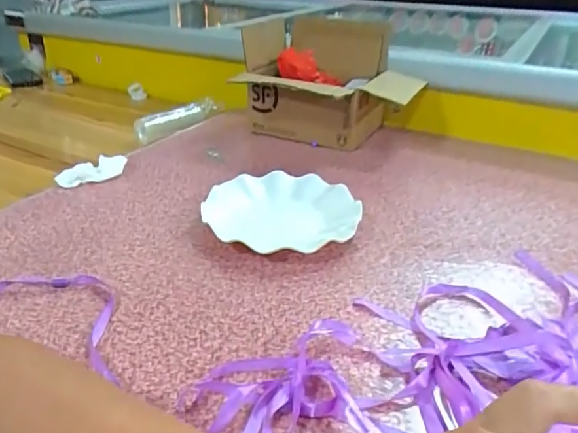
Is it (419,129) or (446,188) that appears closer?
(446,188)

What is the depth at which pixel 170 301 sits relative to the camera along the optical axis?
0.456 metres

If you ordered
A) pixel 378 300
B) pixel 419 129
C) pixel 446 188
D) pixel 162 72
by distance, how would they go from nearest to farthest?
1. pixel 378 300
2. pixel 446 188
3. pixel 419 129
4. pixel 162 72

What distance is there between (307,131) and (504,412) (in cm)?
64.9

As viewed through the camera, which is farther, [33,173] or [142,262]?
[33,173]

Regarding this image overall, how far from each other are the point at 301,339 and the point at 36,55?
4.242ft

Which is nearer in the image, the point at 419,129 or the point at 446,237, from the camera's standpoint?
the point at 446,237

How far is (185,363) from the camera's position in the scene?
390 millimetres

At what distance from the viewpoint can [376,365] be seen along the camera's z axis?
395 mm

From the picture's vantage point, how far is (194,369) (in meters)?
0.384

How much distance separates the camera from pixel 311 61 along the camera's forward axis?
2.550 ft

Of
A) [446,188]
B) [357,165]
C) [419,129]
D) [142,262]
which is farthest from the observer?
[419,129]

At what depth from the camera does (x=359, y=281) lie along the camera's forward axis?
491 mm

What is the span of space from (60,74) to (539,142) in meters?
1.138

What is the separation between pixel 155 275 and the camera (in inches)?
19.32

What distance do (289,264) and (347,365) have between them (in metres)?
0.148

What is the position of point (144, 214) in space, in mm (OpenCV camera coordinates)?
(-181, -3, 600)

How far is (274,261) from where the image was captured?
515 millimetres

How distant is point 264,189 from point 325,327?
0.265m

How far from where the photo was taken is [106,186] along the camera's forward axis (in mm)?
669

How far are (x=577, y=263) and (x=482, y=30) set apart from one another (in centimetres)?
133.9

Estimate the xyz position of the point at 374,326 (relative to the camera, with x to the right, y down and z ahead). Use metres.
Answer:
(0.075, 0.098, 0.434)

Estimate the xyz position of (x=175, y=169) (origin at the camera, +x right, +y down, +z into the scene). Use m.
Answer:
(-0.174, -0.071, 0.733)
